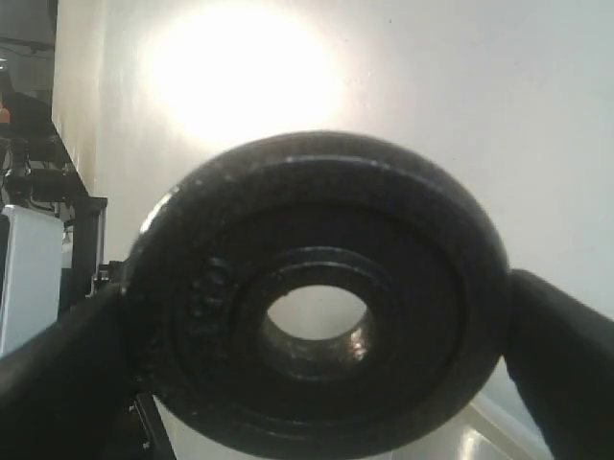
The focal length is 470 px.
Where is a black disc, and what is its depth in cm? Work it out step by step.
Location: (293, 211)
Edges: (126, 295), (507, 295)
Apparent size = 507 − 126 = 381 px
True size ≈ 7.8 cm
Depth = focal length × true size ÷ apparent size = 470 × 7.8 ÷ 381 = 9.6 cm
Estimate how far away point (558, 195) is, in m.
0.17
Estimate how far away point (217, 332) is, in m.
0.10
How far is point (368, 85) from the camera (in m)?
0.26
